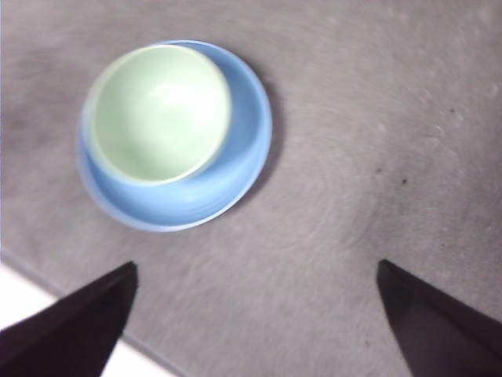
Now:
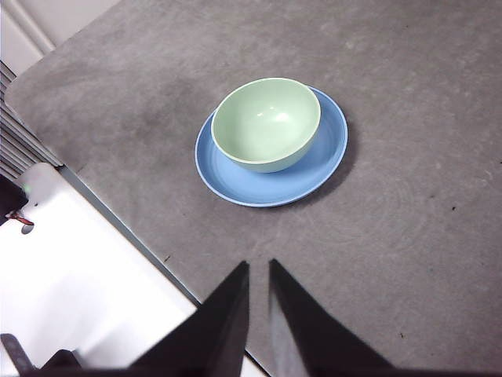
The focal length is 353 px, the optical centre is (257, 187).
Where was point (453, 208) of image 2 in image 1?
[404, 181]
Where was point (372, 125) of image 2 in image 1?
[297, 83]
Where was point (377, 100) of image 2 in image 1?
[298, 45]
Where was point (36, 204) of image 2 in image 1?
out of view
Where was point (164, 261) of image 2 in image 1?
hidden
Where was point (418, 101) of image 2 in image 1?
[348, 38]
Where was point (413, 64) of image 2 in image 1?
out of view
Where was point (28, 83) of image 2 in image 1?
out of view
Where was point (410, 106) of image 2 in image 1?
[339, 47]
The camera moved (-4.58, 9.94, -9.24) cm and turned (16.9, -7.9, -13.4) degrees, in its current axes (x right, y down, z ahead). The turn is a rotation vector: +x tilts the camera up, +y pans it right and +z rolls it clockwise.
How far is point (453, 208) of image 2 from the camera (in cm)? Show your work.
In image 1: (404, 181)
Lens distortion: small
With the camera's turn undone = (404, 181) rotated by (-16.9, 7.9, 13.4) degrees = (459, 337)
Disparity in y = 337 - 208 = 129 px
Pixels from centre = 337 - 187 = 150 px
Depth = (focal length * move down - pixels from centre * move ahead) / disparity = (353 * 9.94 - 150 * (-9.24)) / 129 = (3508.82 - (-1386)) / 129 = 4894.82 / 129 = 37.9 cm
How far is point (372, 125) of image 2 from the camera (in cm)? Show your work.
In image 1: (297, 83)
Lens distortion: small
With the camera's turn undone = (297, 83) rotated by (-16.9, 7.9, 13.4) degrees = (356, 205)
Disparity in y = 205 - 125 = 80 px
Pixels from centre = 205 - 187 = 18 px
Depth = (focal length * move down - pixels from centre * move ahead) / disparity = (353 * 9.94 - 18 * (-9.24)) / 80 = (3508.82 - (-166.32)) / 80 = 3675.14 / 80 = 45.9 cm
